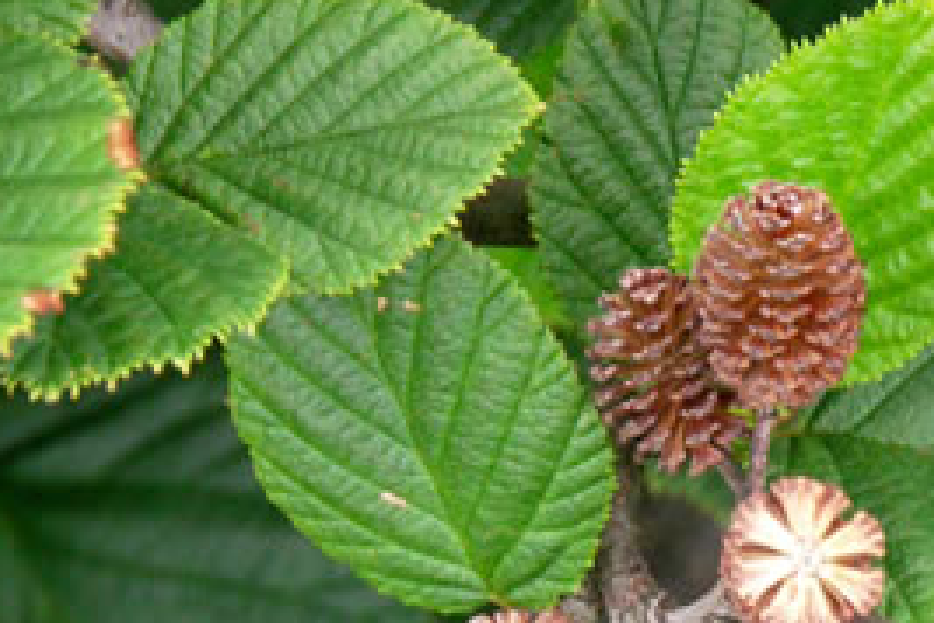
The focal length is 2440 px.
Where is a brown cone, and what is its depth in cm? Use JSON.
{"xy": [778, 295], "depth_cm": 15.9}
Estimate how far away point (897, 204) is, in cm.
16.7
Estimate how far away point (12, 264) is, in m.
0.153
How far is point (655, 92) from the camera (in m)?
0.175
